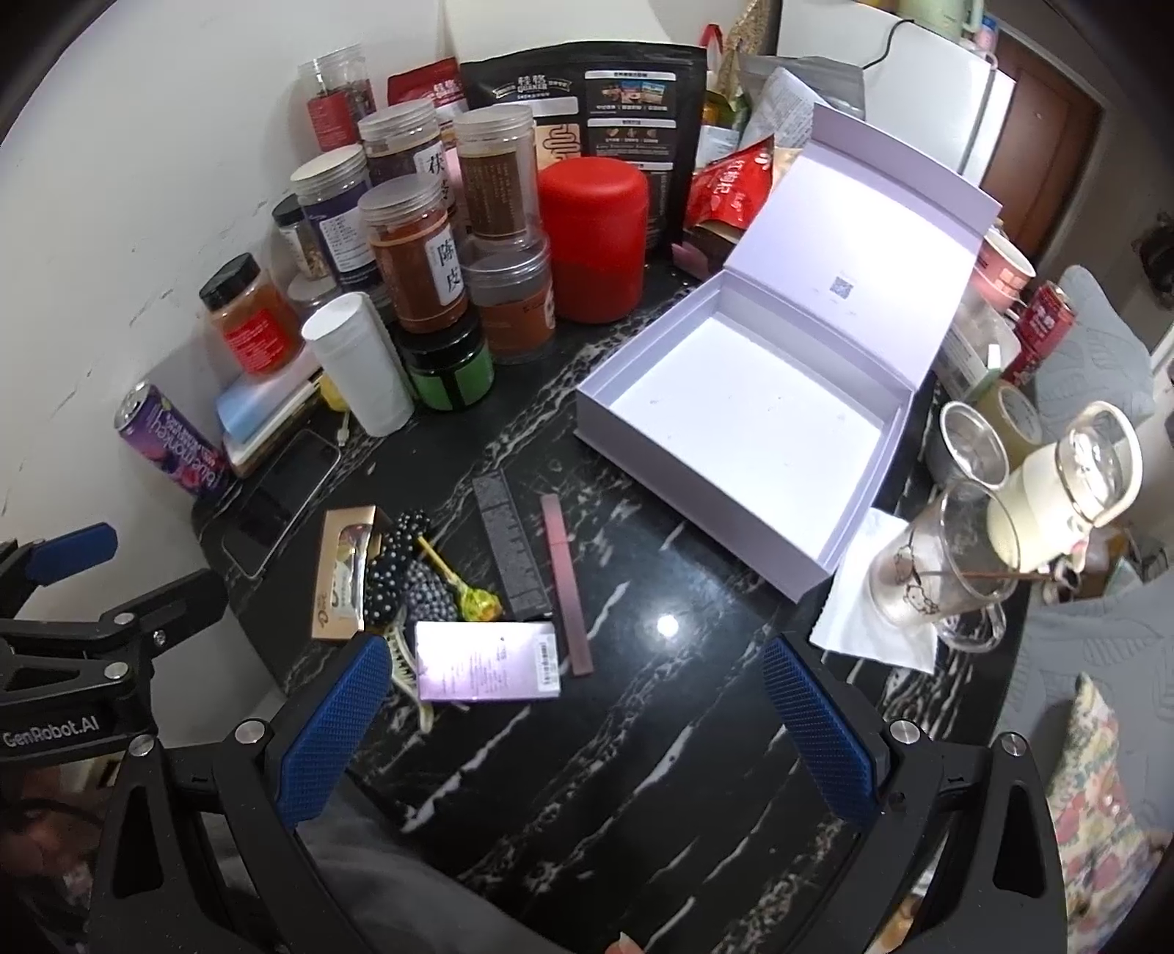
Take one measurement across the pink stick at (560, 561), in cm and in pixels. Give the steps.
True size ≈ 13.2 cm
Edge pixels: (547, 493), (583, 676)
Size in pixels = √((583 - 547)² + (676 - 493)²) = 187 px
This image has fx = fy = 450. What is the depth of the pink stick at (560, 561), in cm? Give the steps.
Distance = focal length × true size / size in pixels = 450 × 13.2 / 187 = 31.8 cm
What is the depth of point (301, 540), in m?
0.33
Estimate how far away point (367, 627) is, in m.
0.27
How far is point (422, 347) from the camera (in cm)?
32.0
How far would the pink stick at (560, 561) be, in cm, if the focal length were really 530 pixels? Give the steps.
Distance = focal length × true size / size in pixels = 530 × 13.2 / 187 = 37.4 cm
